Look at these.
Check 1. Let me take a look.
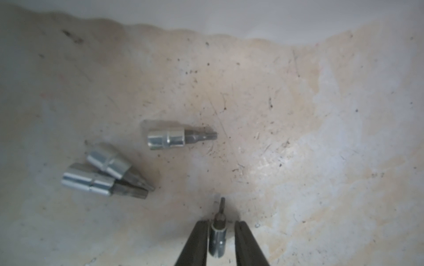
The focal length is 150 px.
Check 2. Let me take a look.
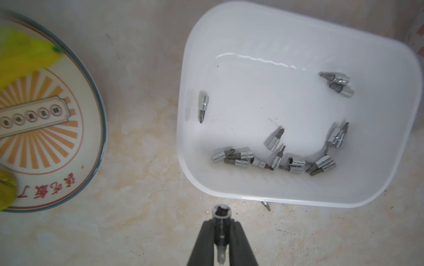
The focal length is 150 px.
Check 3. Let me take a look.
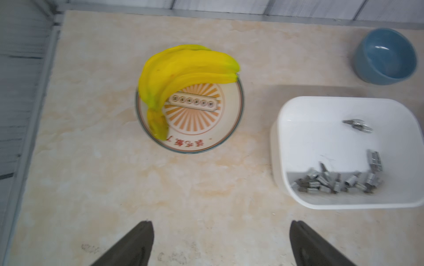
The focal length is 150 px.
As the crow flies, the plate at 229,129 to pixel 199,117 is 64 mm.
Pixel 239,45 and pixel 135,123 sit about 272 mm from each other.
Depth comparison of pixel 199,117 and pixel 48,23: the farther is pixel 48,23.
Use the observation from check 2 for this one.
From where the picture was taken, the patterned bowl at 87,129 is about 178 mm away.
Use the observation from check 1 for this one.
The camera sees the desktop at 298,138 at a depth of 83 mm.
